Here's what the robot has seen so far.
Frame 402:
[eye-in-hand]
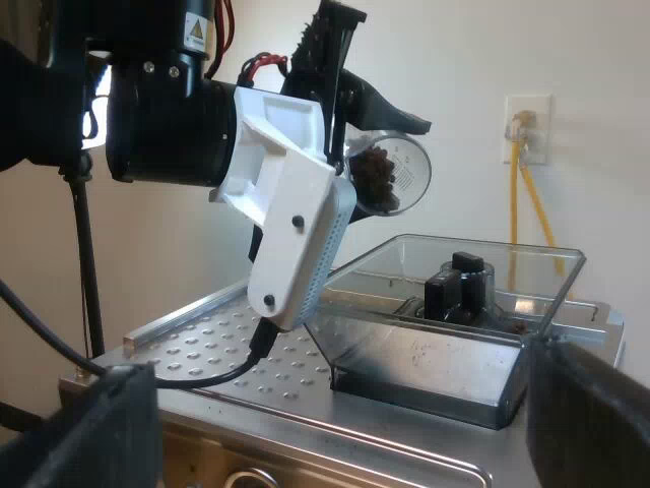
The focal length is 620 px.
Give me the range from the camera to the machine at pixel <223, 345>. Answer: about 42 cm
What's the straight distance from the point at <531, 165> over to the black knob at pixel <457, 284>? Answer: about 80 cm
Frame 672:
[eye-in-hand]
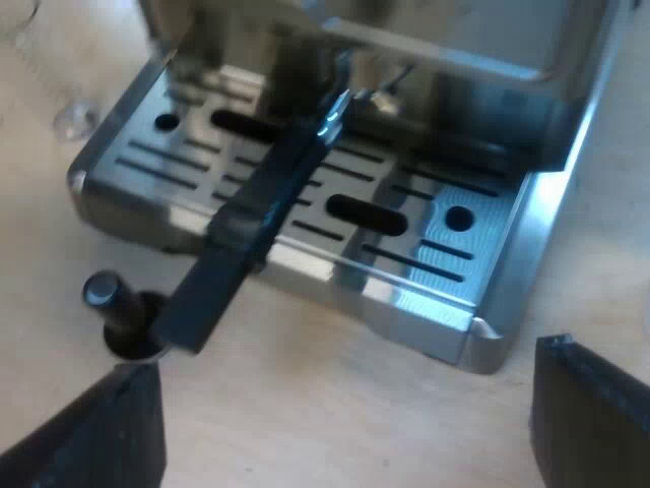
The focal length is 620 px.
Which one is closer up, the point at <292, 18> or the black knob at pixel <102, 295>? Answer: the point at <292, 18>
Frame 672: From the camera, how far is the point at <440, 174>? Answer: about 40 cm
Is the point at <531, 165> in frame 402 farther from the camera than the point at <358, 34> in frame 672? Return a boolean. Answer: true
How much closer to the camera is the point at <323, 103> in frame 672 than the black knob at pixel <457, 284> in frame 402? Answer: 10 cm
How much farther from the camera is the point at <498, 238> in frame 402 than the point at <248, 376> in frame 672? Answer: 76 cm
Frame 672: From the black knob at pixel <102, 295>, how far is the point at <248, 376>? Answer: about 11 cm
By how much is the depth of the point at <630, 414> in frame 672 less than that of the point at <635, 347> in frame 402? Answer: 102 cm
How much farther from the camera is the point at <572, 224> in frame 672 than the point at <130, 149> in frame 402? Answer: 14 cm
